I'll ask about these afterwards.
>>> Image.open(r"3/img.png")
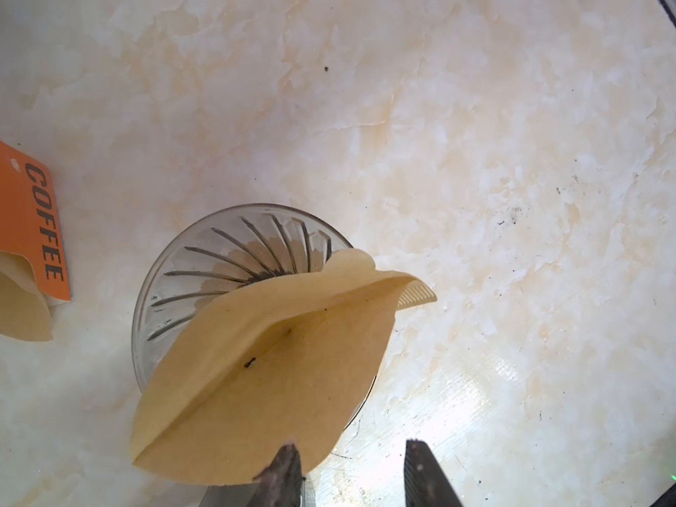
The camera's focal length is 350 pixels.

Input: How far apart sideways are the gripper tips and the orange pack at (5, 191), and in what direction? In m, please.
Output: 0.234 left
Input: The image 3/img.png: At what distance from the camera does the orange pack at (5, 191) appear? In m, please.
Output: 0.236
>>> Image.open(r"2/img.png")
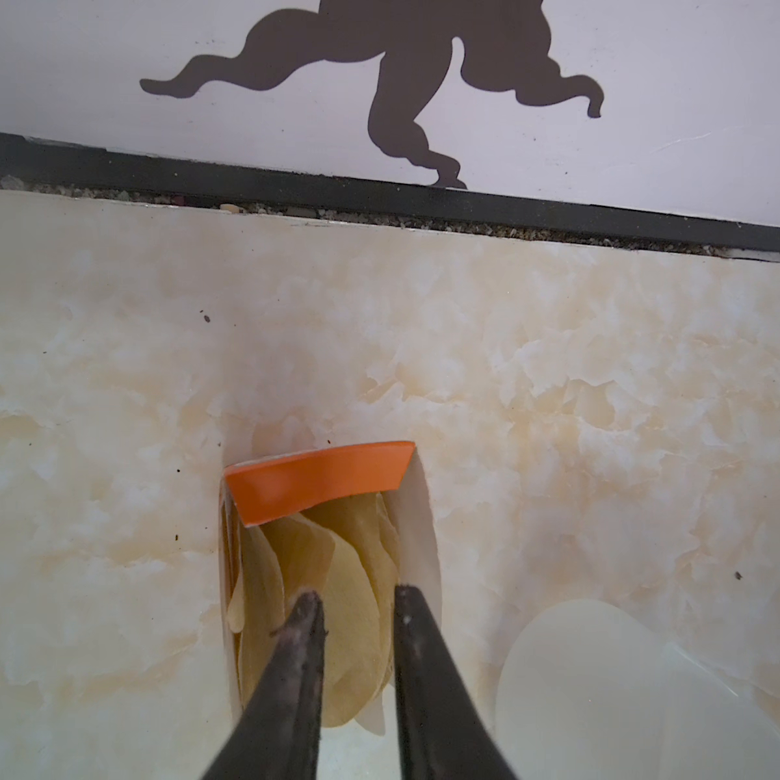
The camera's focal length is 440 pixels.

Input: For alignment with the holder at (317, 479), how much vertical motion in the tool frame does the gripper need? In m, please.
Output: 0.012 up
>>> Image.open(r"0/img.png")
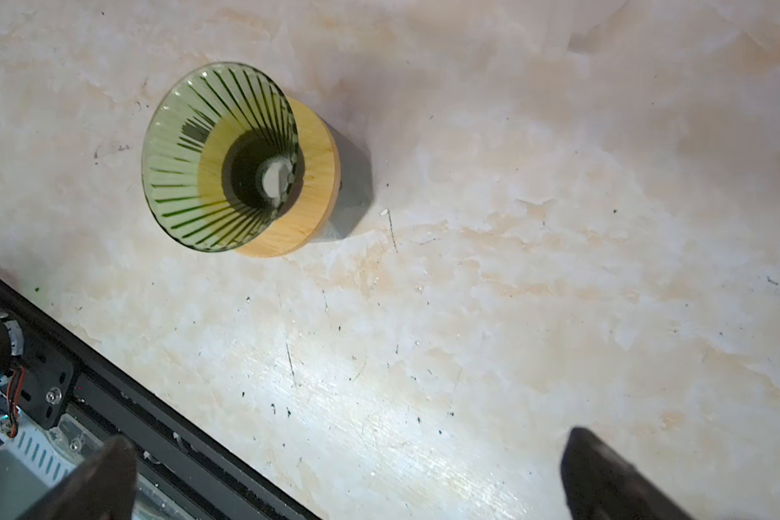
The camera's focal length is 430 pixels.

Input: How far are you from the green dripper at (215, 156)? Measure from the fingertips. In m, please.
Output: 0.217
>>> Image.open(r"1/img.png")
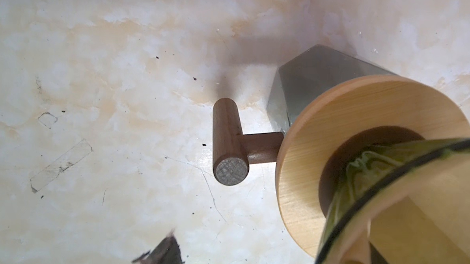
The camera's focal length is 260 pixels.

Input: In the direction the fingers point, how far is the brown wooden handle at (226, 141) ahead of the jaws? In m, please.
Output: 0.060
